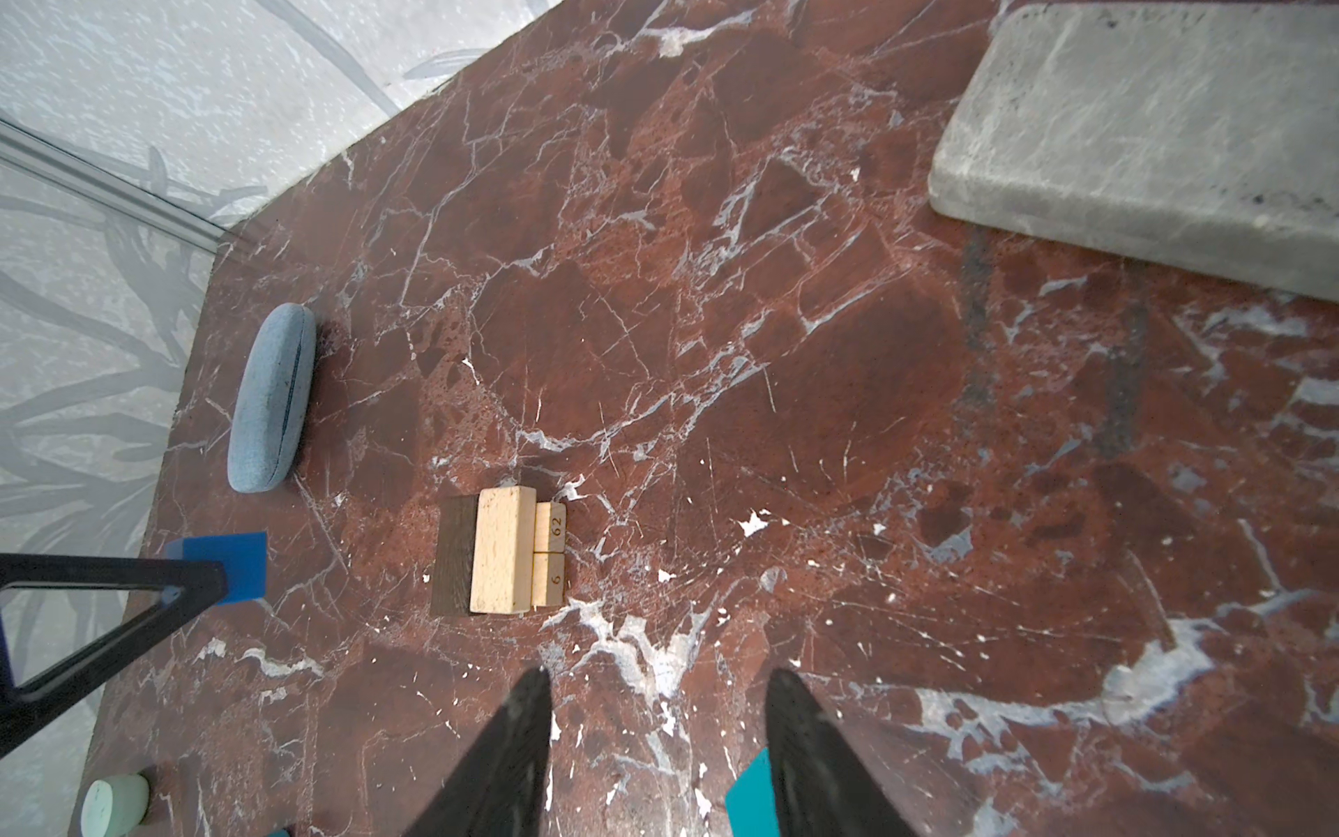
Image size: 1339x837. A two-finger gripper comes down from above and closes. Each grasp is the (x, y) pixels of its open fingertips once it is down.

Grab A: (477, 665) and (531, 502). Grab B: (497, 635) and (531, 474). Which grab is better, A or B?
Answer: B

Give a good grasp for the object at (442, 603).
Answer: [[485, 637], [520, 472]]

